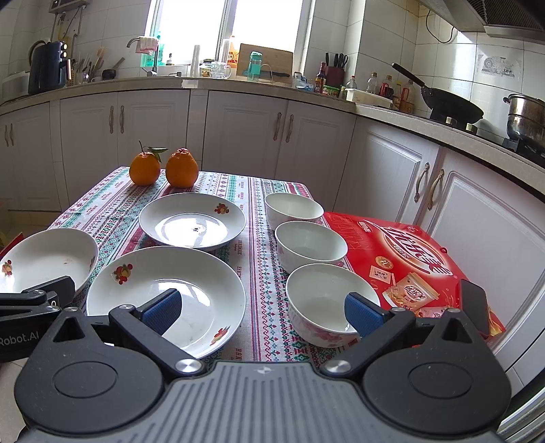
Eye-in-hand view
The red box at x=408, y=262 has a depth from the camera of 47 centimetres.
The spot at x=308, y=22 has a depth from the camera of 128 centimetres.
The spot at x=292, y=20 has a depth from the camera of 130 centimetres.
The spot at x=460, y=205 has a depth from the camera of 58 centimetres.
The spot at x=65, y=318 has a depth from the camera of 6 centimetres.
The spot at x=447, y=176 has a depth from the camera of 63 centimetres.
